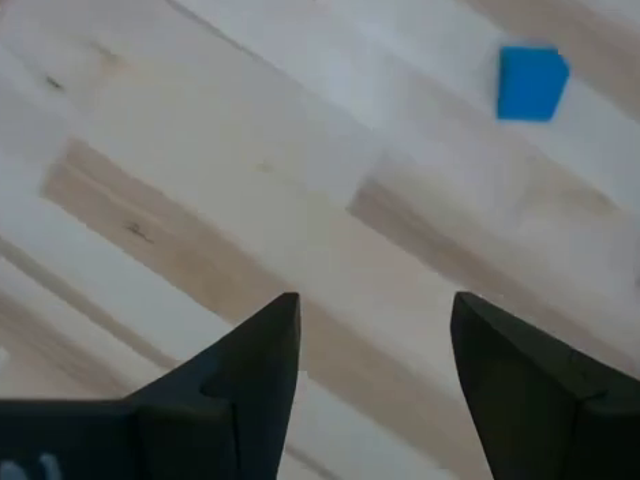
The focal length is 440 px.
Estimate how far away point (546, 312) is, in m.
0.25
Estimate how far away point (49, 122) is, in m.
0.25
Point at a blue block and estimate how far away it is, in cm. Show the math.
Location: (534, 68)
Endpoints: (531, 120), (534, 48)
Size in the image = √((534 - 531)² + (120 - 48)²) = 72 px
Physical size ≈ 3.9 cm
Distance from the camera = focal length · physical size / size in the image = 440 · 3.9 / 72 = 23.8 cm
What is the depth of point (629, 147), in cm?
24.7
